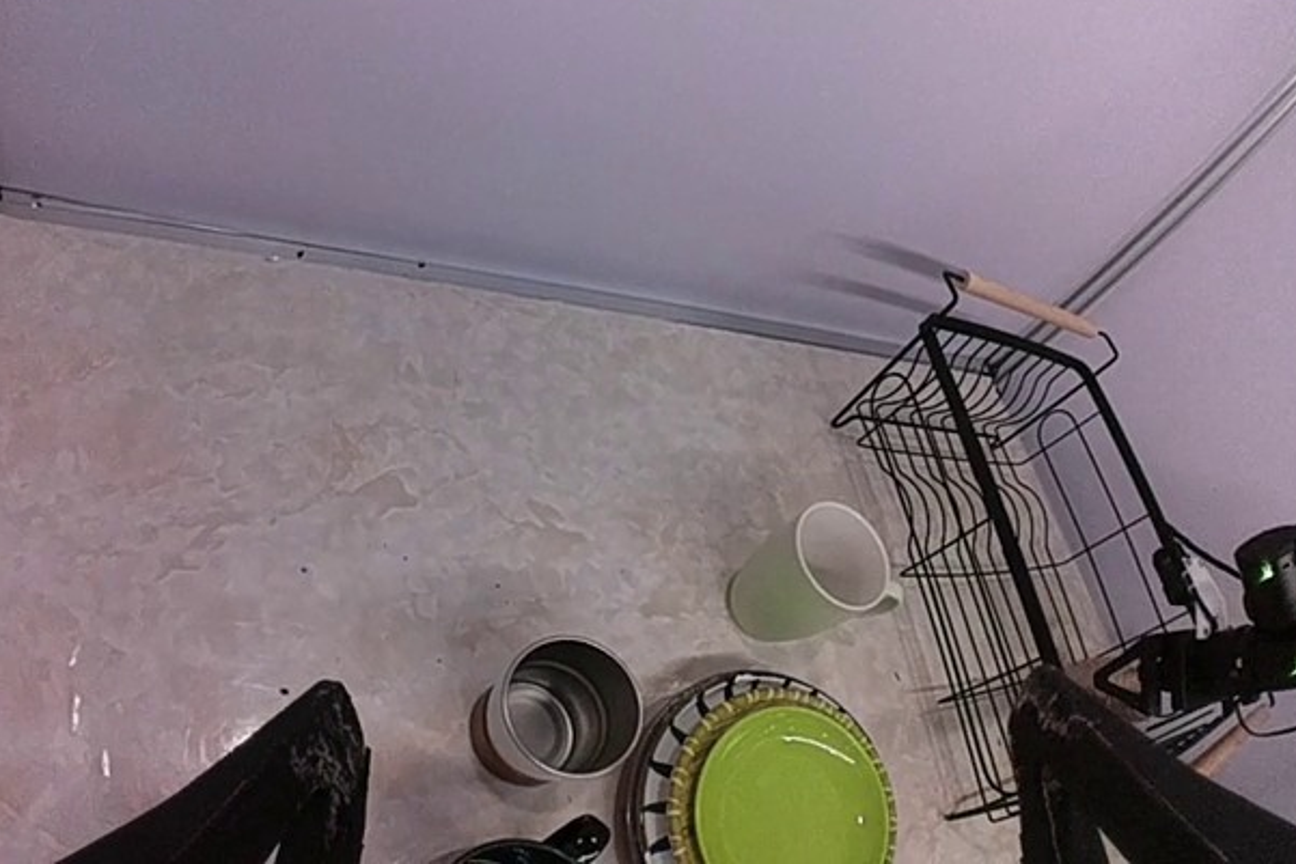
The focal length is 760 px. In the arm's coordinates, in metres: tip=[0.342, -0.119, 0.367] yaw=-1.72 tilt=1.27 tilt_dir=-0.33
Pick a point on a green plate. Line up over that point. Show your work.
Green plate: pixel (790, 787)
Going straight down, the gripper lands at: (355, 852)
Offset right in the image ≈ 0.255 m
Offset up in the image ≈ 0.064 m
Image right, in the arm's axes = (cos(yaw), sin(yaw)) = (cos(-1.72), sin(-1.72)) = (-0.149, -0.989)
Image up, in the arm's axes = (-sin(yaw), cos(yaw)) = (0.989, -0.149)
Move = offset right * image right + offset up * image up = 0.255 * (-0.149, -0.989) + 0.064 * (0.989, -0.149) = (0.025, -0.262) m
Target = tip + move = (0.342, -0.119) + (0.025, -0.262) = (0.367, -0.381) m
Distance to move = sqrt(0.025^2 + (-0.262)^2) = 0.263 m
Lined up before moving (within 0.02 m)? 0.263 >= 0.02, so no
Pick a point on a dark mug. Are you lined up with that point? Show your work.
Dark mug: pixel (583, 837)
Going straight down, the gripper lands at: (355, 852)
Offset right in the image ≈ 0.106 m
Offset up in the image ≈ 0.021 m
Image right, in the arm's axes = (cos(yaw), sin(yaw)) = (cos(-1.72), sin(-1.72)) = (-0.149, -0.989)
Image up, in the arm's axes = (-sin(yaw), cos(yaw)) = (0.989, -0.149)
Move = offset right * image right + offset up * image up = 0.106 * (-0.149, -0.989) + 0.021 * (0.989, -0.149) = (0.005, -0.108) m
Target = tip + move = (0.342, -0.119) + (0.005, -0.108) = (0.347, -0.227) m
Distance to move = sqrt(0.005^2 + (-0.108)^2) = 0.108 m
Lined up (within 0.02 m)? 0.108 >= 0.02, so no
